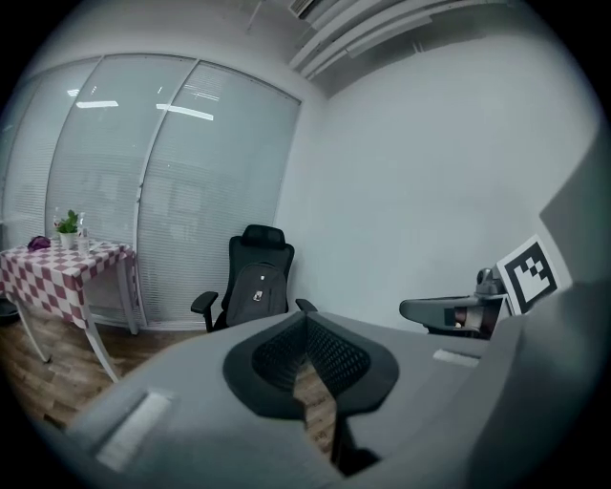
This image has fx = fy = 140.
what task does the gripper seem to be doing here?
None clear, gripper looks empty

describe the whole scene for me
A fisheye view of an office-like room with a wood-look floor, pale walls and glass partitions with blinds. A dark backpack sits on a black office chair, and a table with a red and white checked cloth on the left holds a potted plant. The gripper's dark perforated fingers are in the foreground, and a black and white square marker is on the right.

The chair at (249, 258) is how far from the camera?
110.0 centimeters

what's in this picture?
A wide-angle gripper view of a room with a backpack on a black office chair, a checked-cloth table with a plant, and glass partitions behind.

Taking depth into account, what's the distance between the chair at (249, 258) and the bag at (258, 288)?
30.6 centimeters

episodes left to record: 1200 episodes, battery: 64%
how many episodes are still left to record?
There are 1200 episodes left to record.

